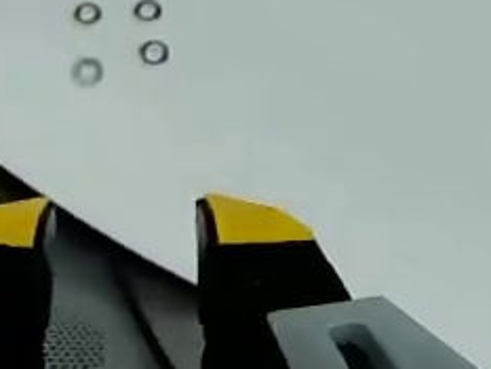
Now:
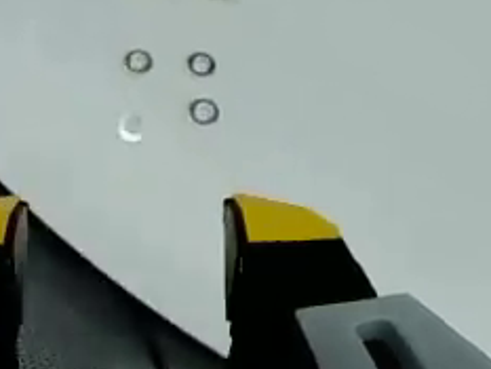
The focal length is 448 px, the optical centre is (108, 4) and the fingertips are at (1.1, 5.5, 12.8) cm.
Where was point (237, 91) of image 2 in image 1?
[185, 32]
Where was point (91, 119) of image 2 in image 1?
[45, 70]
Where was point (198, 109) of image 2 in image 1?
[148, 51]
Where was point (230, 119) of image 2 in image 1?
[180, 57]
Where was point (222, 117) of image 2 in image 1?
[171, 55]
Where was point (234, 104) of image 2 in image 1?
[183, 42]
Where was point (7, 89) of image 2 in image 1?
out of view
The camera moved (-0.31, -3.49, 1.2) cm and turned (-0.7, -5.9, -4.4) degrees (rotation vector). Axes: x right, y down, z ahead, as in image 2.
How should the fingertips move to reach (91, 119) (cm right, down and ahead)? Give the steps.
Match in image 1: (45, 70)
Lens distortion: small
Corrected for the turn = (45, 70) rotated by (0.7, 5.9, 4.4) degrees = (87, 61)
Disparity in y = 61 - 119 = -58 px
Pixels from centre = 61 - 4 = 57 px
Depth = (focal length × move down - pixels from centre × move ahead) / disparity = (448 × (-3.49) - 57 × 1.2) / (-58) = (-1563.52 - 68.4) / (-58) = -1631.92 / (-58) = 28.1 cm
Right of the camera = (x - centre x) × depth / focal length = (91 - 108) × 28.1 / 448 = -1.1 cm
Down from the camera = (y - centre y) × depth / focal length = (119 - 4) × 28.1 / 448 = 7.2 cm
Offset = (right, down, depth) - fingertips = (-1.1, 7.2, 28.1) - (1.1, 5.5, 12.8) = (-2.2, 1.7, 15.3) cm
Between the fingers? no
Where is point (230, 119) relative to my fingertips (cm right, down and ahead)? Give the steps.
Match in image 1: (180, 57)
Lens distortion: too large to triangulate
Depth ≈ 25.8 cm
Right of the camera ≈ 7.4 cm
Down from the camera ≈ 6.9 cm
Offset = (right, down, depth) - fingertips = (7.4, 6.9, 25.8) - (1.1, 5.5, 12.8) = (6.3, 1.4, 13.0) cm
Between the fingers? no
